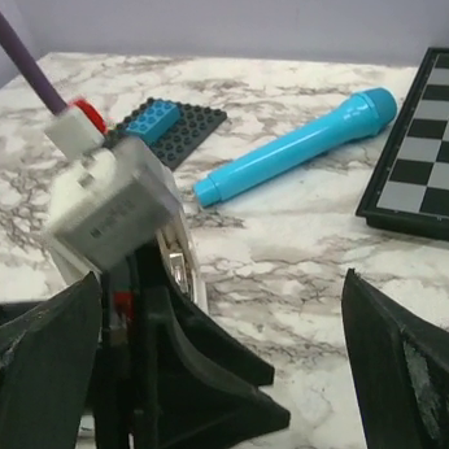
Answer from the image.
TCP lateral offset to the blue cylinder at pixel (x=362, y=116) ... right 5.3 in
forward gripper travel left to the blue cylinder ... 13.6 in
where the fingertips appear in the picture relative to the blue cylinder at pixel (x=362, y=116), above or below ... below
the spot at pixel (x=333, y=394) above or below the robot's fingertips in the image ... below
